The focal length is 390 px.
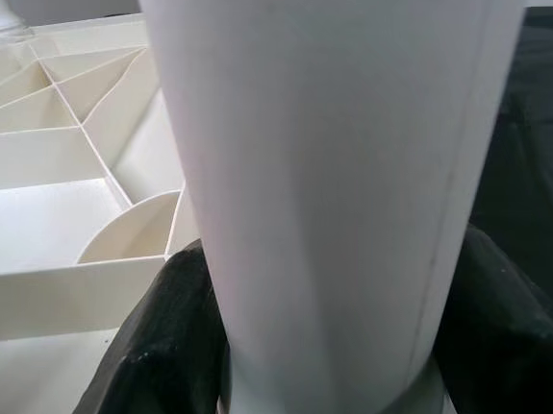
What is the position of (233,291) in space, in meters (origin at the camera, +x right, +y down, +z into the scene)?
(-0.006, 0.012, 0.055)

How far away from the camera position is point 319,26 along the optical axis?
39 millimetres

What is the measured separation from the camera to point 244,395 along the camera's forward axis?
0.213 feet

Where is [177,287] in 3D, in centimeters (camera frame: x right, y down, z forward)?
(-1.7, 1.3, 6.5)

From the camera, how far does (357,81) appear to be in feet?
0.14

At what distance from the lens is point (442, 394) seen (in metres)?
0.07

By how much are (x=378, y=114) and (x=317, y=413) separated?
0.05m

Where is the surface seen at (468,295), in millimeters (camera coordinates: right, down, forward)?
(29, 13, 58)

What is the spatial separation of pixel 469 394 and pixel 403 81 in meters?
0.05

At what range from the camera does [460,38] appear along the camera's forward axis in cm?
4.0

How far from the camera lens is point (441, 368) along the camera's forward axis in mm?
64

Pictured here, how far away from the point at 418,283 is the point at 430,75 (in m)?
0.03

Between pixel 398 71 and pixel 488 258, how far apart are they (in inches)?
1.48

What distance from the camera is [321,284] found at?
0.165ft

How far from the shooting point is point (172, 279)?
0.222 ft

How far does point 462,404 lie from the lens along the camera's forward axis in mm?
62

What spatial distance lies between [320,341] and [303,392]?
11mm

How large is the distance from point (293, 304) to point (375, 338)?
0.01 meters
